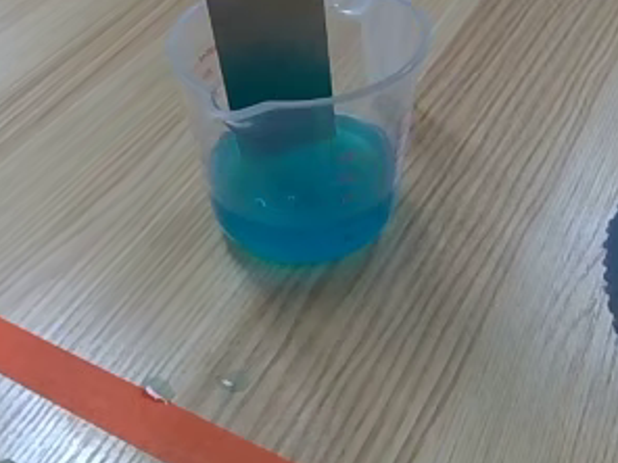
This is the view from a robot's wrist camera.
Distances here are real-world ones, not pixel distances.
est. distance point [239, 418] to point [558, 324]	0.12 m
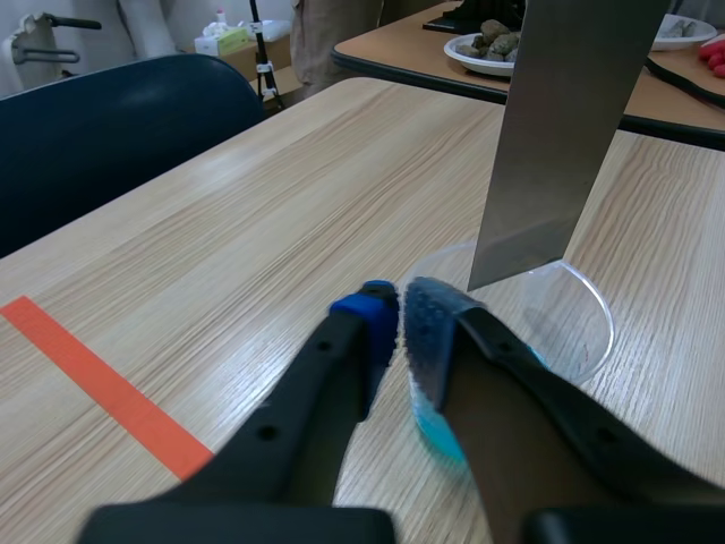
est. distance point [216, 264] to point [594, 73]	0.31 m
